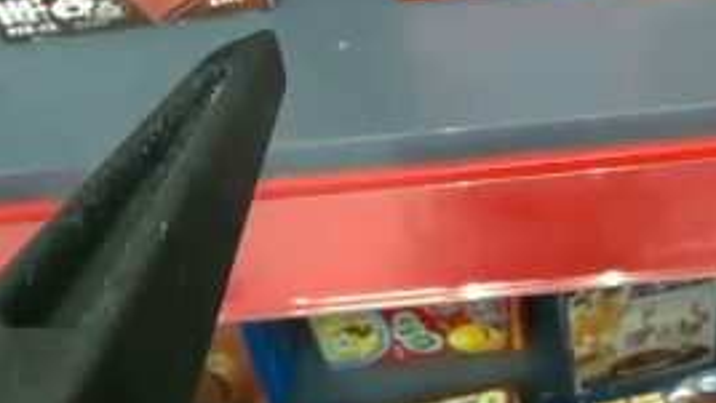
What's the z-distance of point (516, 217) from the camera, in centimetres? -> 23.6 cm
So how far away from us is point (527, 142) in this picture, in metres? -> 0.238 m
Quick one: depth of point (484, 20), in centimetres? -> 27.1 cm
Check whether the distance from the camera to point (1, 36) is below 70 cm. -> yes
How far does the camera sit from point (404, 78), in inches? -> 10.2 in
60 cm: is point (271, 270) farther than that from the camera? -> no
